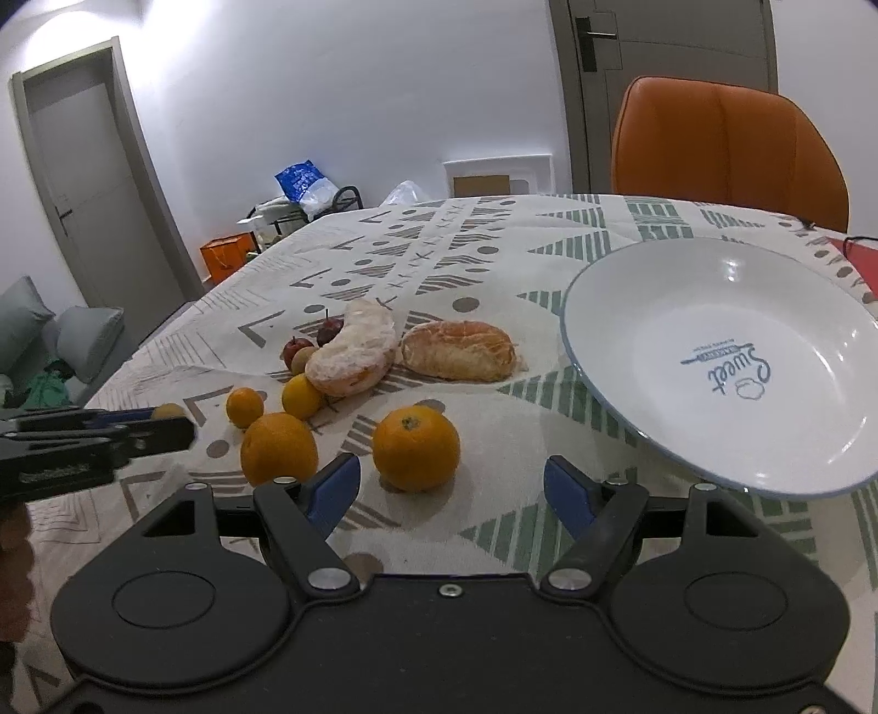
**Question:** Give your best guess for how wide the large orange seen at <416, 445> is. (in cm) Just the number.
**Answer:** 3.8

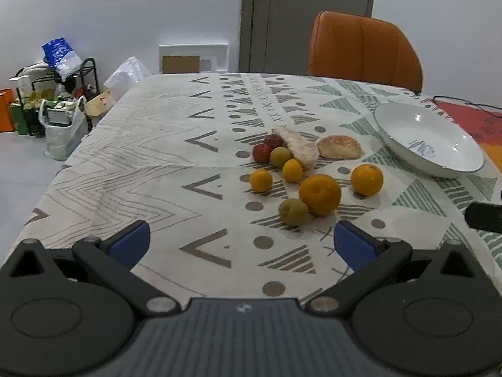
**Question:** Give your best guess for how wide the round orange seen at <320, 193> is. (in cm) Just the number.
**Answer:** 3.8

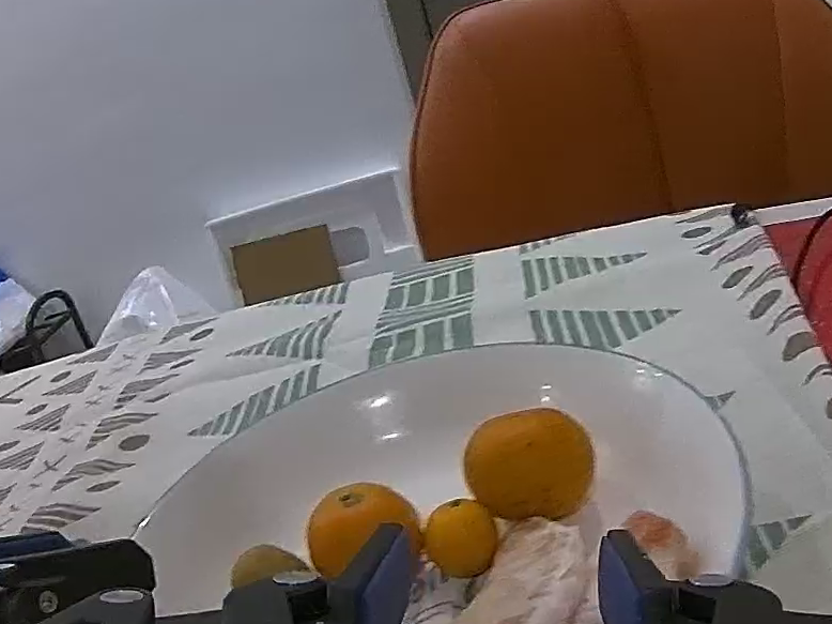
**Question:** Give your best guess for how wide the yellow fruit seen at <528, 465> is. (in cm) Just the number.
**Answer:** 4.2

